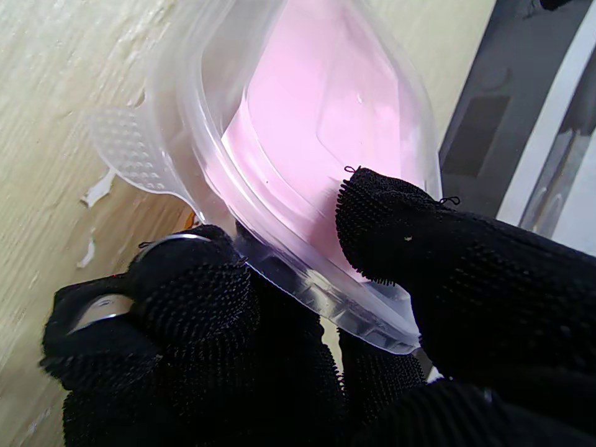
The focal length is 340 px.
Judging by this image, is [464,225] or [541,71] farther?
[541,71]

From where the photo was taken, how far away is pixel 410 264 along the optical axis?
76 mm

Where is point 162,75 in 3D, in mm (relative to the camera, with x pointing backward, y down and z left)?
(-174, -74, 67)

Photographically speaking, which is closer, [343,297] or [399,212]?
[399,212]

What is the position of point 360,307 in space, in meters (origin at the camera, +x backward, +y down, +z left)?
(-0.120, 0.030, -0.022)

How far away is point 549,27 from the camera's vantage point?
1.429ft

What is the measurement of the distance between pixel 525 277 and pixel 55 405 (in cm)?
22.5

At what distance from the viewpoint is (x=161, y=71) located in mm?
174

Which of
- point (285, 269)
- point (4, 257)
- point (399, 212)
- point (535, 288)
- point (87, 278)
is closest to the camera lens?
point (535, 288)

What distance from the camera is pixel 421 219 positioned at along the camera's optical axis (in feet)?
0.258

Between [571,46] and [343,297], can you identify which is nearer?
[343,297]

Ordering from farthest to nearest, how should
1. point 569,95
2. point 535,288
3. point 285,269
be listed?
point 569,95 > point 285,269 > point 535,288

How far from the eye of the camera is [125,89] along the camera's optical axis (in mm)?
171

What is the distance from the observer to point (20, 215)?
0.507 feet

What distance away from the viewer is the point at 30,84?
0.478 feet

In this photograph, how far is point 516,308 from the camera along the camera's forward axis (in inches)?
2.20

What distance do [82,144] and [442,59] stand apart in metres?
0.423

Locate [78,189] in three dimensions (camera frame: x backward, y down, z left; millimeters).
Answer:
(-167, -16, 103)

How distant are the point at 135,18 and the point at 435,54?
0.362 metres

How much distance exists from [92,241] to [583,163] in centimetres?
46.4

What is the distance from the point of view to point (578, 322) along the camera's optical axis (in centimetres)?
4.9

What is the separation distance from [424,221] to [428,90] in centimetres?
39.3
